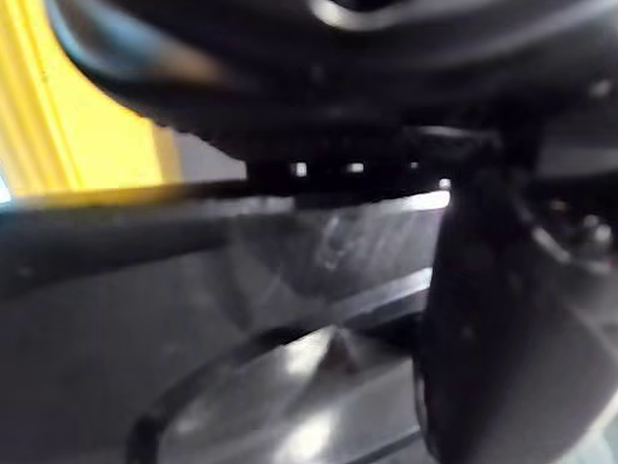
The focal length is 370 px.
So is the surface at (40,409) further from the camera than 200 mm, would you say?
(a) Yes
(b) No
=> (b)
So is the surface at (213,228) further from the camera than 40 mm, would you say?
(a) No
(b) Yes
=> (b)
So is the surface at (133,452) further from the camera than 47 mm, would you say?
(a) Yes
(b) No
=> (a)
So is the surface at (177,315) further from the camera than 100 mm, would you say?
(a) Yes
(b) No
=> (b)
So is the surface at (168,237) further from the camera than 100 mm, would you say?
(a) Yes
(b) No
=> (b)
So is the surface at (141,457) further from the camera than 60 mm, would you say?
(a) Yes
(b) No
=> (a)
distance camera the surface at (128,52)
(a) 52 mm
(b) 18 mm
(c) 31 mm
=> (a)
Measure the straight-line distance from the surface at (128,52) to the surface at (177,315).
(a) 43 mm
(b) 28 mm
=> (a)
